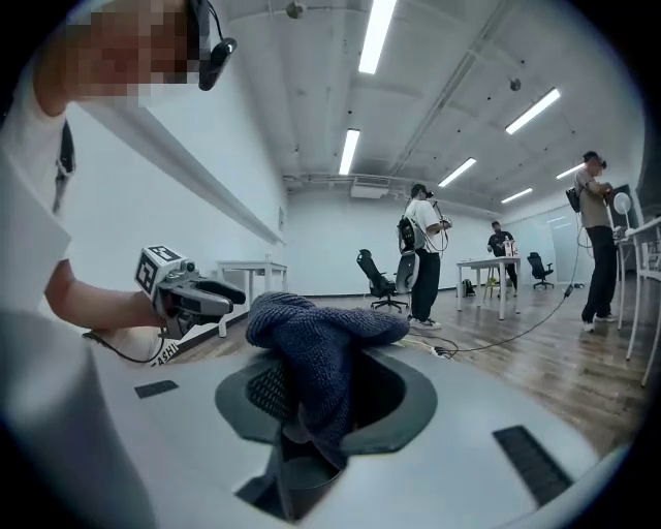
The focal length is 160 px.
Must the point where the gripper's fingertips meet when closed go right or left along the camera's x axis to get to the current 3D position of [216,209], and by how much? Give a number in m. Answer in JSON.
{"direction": "left", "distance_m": 1.187}

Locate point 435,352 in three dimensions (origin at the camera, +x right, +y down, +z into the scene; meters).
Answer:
(0.819, 0.694, 0.972)

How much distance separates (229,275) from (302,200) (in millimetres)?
3096

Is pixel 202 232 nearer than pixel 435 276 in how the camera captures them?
Yes

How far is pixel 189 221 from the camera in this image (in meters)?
1.034

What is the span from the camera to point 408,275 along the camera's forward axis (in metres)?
1.550

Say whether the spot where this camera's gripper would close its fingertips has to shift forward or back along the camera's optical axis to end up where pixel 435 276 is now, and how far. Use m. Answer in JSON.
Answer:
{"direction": "forward", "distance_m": 1.377}

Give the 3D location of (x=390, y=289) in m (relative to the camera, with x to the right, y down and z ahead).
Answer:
(1.009, 0.439, 2.431)

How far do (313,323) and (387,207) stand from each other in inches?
184.13

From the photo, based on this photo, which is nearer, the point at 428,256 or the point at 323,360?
the point at 323,360

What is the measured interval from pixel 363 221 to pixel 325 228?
1.027m

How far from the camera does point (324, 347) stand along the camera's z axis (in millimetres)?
74

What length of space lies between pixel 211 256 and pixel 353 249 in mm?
3267

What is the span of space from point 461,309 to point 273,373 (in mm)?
3023

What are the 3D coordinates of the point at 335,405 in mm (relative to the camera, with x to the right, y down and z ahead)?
(3, 80, 70)

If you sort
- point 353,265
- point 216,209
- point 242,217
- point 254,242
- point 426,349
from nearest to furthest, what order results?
point 426,349
point 216,209
point 242,217
point 254,242
point 353,265

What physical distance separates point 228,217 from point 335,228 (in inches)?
110.30

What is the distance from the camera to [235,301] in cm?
24.4

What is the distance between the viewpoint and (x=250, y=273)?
2.145m

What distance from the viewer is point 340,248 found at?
405.0 centimetres

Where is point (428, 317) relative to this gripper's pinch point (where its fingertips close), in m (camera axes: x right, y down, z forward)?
(1.145, 0.577, 1.462)

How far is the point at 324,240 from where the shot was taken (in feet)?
13.322

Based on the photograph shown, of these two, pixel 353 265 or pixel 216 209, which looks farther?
pixel 353 265

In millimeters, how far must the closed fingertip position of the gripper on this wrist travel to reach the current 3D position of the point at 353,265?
3973

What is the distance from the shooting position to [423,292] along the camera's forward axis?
152.0cm

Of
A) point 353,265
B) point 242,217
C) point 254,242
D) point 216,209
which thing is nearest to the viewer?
point 216,209

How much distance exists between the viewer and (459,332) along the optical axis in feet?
4.150
